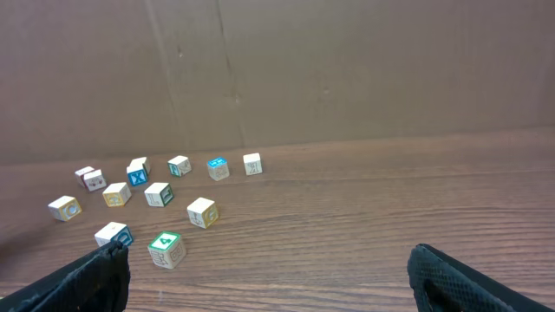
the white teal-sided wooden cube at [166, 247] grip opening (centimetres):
4.6
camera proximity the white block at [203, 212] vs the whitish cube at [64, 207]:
white block
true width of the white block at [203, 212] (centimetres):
4.4
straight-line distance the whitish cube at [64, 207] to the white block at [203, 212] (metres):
0.259
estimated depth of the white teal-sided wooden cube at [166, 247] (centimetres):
33.5
